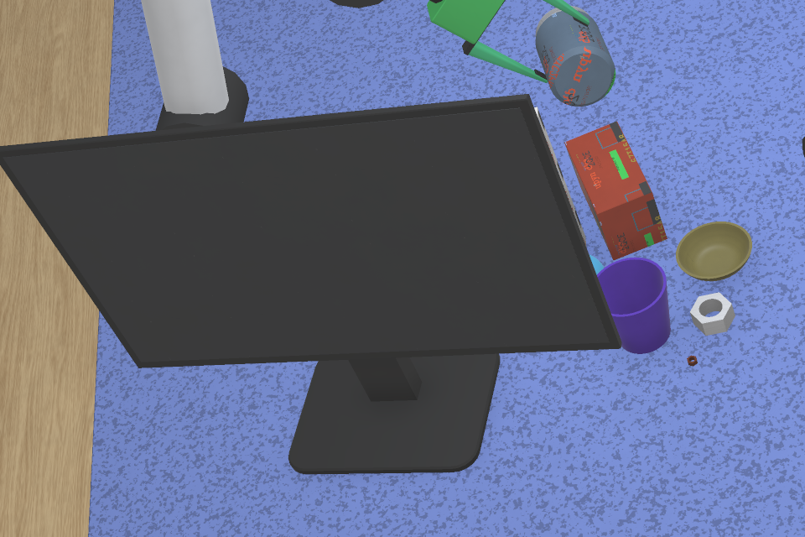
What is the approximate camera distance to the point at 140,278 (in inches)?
72.27

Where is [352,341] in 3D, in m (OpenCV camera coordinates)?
(-0.052, 0.076, 1.839)

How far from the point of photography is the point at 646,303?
188.8 centimetres

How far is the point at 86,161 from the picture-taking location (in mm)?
1710

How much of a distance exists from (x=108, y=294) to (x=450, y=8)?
49.4cm

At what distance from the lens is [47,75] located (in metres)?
4.188

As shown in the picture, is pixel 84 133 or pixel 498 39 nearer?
pixel 498 39

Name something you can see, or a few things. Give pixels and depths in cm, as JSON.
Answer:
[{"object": "monitor", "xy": [334, 262], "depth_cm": 174.6}, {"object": "box", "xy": [615, 190], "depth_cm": 193.0}]

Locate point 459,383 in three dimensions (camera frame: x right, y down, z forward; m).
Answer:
(0.061, 0.125, 1.908)

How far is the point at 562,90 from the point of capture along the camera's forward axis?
1997 millimetres

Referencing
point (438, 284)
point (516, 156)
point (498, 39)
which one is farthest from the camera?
point (498, 39)

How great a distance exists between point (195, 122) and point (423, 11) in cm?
43.2

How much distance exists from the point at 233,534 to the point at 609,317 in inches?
18.80

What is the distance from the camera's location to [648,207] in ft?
6.319

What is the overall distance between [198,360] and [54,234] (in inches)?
8.80

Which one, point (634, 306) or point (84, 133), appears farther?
point (84, 133)

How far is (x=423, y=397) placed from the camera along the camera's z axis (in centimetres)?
191.2

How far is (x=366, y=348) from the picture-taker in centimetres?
184.4
